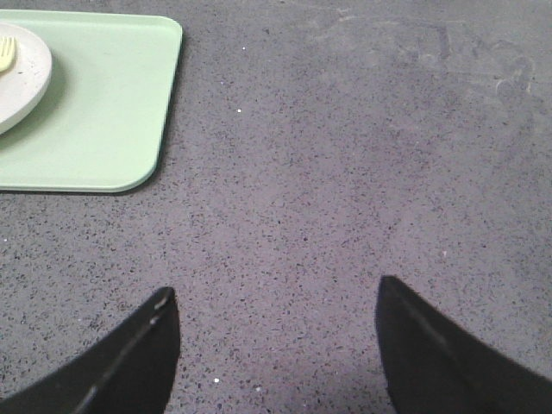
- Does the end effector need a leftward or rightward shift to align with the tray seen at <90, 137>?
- It's left for the tray seen at <90, 137>.
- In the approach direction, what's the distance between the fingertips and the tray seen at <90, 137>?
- The tray seen at <90, 137>: 0.298 metres.
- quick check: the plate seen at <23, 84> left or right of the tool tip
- Left, that's it.
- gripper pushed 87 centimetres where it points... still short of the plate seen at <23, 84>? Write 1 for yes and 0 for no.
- 0
